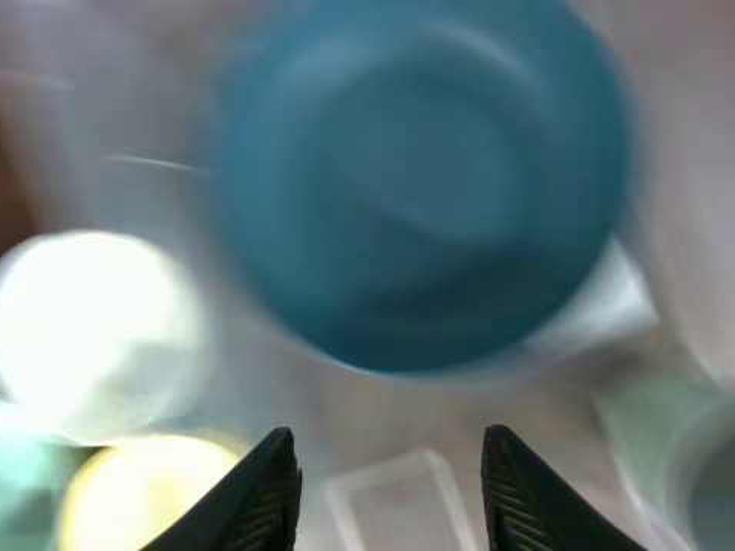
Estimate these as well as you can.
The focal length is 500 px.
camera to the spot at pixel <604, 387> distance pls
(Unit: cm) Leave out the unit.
28.9
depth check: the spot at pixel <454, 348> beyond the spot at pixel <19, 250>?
No
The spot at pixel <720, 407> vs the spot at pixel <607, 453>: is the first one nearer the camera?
Yes
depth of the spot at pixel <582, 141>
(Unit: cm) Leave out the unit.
23.5
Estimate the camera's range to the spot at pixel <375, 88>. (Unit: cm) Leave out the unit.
27.5
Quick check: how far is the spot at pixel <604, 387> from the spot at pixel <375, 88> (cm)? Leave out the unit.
22.0
